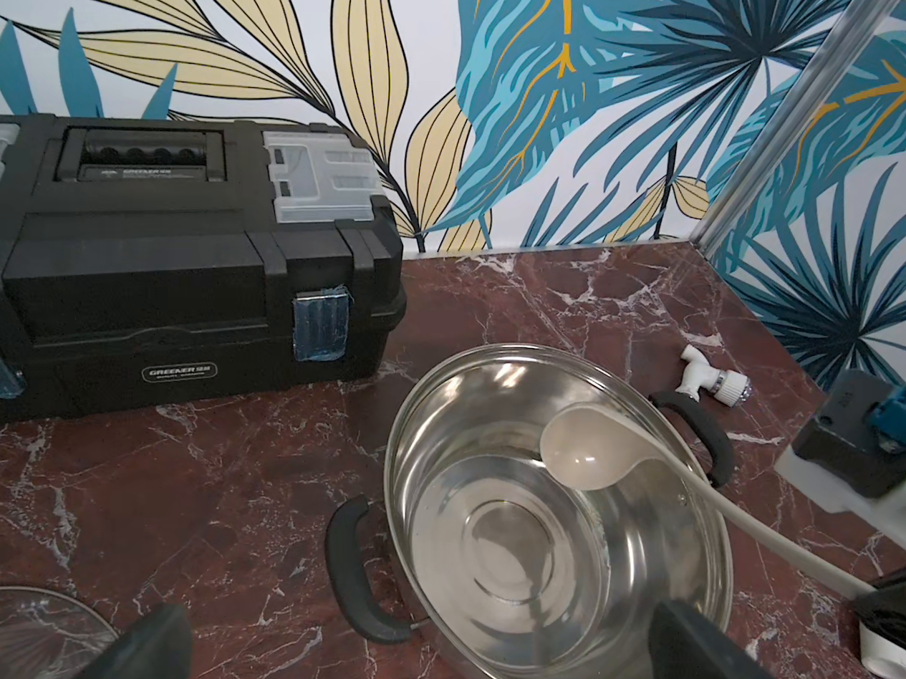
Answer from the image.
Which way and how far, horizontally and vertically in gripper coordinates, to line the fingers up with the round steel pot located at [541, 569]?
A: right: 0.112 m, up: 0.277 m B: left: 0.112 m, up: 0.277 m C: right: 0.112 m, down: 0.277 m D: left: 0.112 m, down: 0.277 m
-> C
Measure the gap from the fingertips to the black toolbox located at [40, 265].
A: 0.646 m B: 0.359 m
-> B
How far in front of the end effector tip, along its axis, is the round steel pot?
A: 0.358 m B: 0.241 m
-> B
